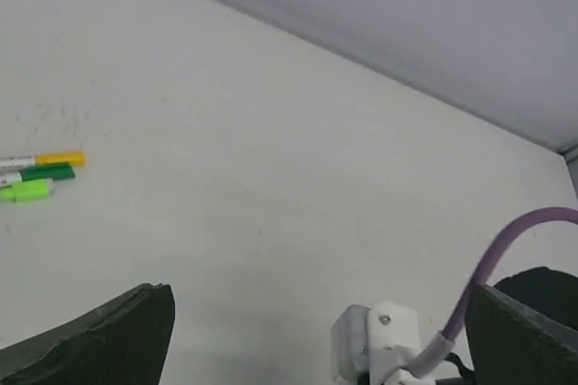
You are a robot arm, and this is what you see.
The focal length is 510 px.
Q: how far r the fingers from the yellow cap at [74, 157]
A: approx. 35.7 centimetres
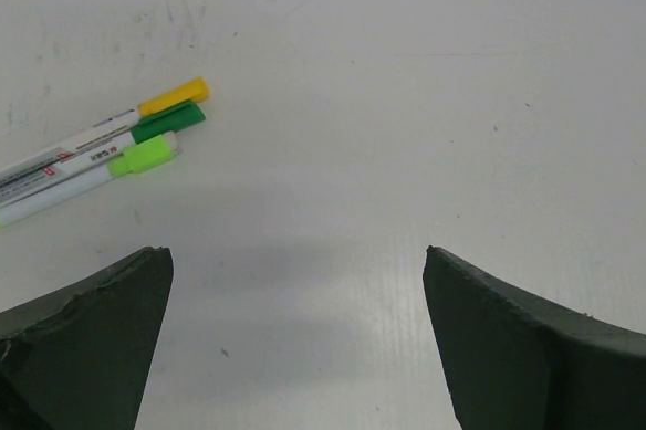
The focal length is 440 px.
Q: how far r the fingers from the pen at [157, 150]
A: approx. 12.9 centimetres
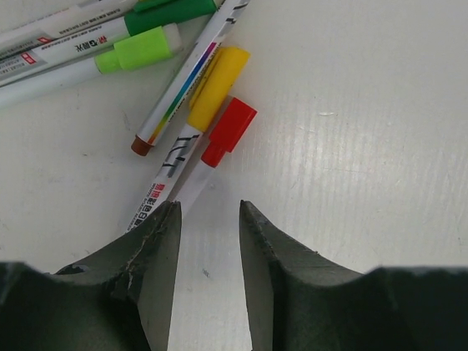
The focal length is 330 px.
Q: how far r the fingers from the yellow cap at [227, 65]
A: approx. 6.5 centimetres
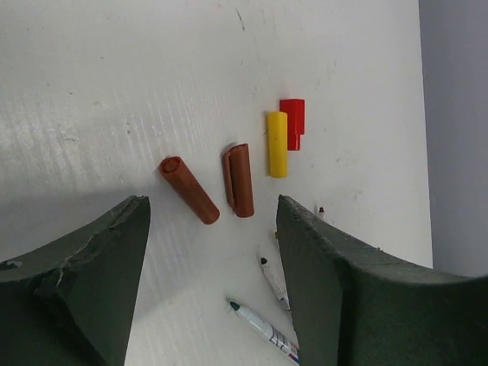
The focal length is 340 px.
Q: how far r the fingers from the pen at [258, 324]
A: approx. 11.1 centimetres
